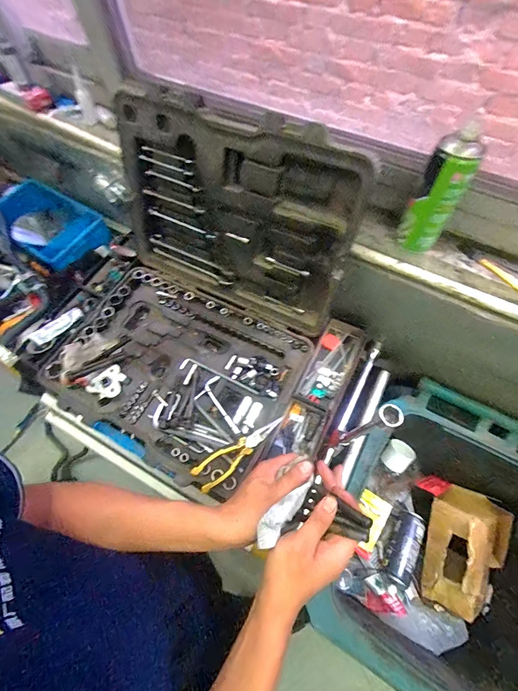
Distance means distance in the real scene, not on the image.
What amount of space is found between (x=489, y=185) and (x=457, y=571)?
2.567 ft

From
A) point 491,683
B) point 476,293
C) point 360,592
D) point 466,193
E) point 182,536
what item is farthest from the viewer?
point 360,592

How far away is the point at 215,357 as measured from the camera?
692 mm

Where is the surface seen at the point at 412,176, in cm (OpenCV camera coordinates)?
(25.2, -27.8, 52.7)

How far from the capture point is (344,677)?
1189 mm

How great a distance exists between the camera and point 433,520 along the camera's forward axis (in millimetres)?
761

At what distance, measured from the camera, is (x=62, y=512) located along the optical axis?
0.387 meters

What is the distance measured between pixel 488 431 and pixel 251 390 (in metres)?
0.517

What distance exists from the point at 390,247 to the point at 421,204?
90 mm

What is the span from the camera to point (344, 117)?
4.998 ft

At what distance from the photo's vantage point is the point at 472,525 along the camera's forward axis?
695 millimetres

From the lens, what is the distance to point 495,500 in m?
0.791

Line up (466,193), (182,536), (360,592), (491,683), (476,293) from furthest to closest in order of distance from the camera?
1. (360,592)
2. (491,683)
3. (476,293)
4. (466,193)
5. (182,536)

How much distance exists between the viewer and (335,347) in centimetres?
71.4

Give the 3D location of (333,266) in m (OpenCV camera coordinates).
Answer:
(0.135, -0.142, 0.576)

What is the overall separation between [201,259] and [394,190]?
41.1cm

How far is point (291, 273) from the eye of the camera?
63.5 centimetres

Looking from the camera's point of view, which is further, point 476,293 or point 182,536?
point 476,293

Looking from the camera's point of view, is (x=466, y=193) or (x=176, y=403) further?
(x=176, y=403)

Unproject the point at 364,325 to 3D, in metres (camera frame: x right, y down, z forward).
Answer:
(0.228, -0.043, 0.691)

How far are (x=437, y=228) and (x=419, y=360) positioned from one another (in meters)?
0.317

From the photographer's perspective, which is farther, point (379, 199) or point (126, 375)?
point (126, 375)

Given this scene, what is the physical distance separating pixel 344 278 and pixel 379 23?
1337 mm
